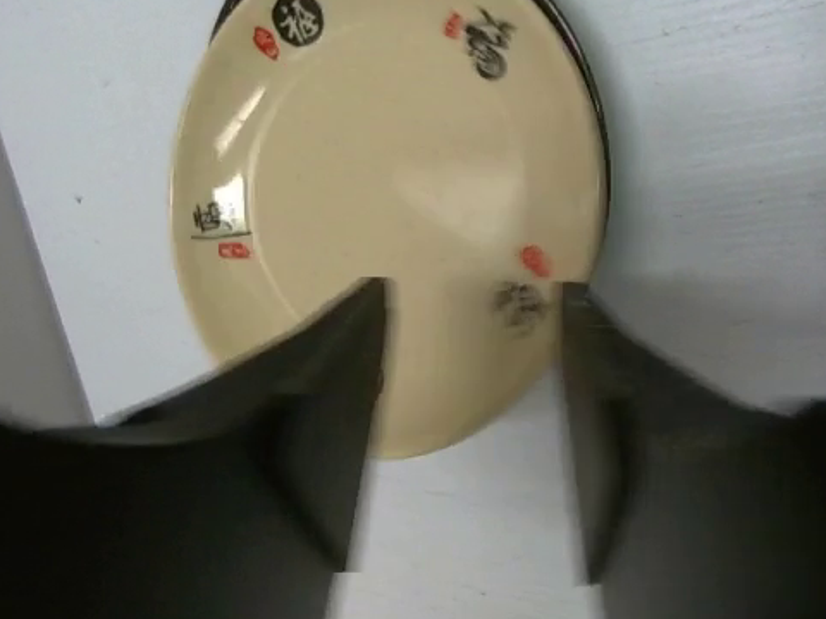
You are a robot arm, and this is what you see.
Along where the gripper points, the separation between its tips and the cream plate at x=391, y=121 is seven centimetres.
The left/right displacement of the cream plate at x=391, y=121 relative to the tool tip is three centimetres left.
